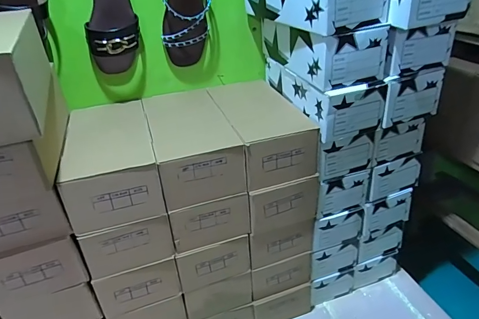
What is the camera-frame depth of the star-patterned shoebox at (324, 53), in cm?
67.9
